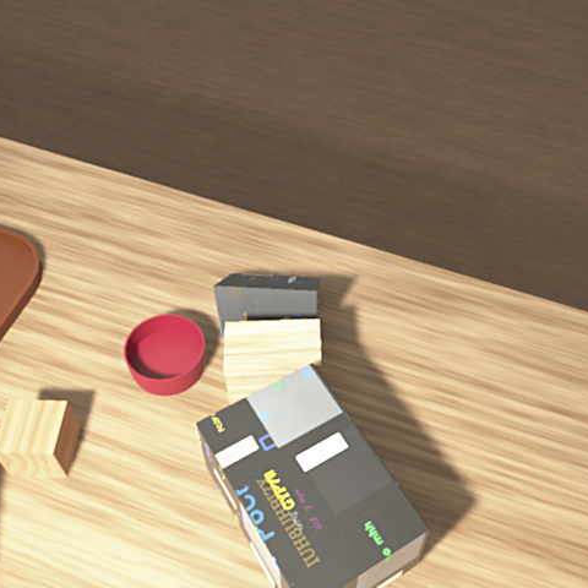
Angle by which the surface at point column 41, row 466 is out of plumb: 0°
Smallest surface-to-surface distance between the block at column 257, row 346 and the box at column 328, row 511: 0.4 cm
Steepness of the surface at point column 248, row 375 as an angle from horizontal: 90°
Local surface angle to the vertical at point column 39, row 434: 90°
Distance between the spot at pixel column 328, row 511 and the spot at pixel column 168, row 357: 20.7 cm
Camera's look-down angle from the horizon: 54°
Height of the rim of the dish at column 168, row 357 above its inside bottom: 1.9 cm
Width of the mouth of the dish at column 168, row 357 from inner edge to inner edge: 5.8 cm
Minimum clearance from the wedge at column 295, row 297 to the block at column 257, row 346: 1.9 cm
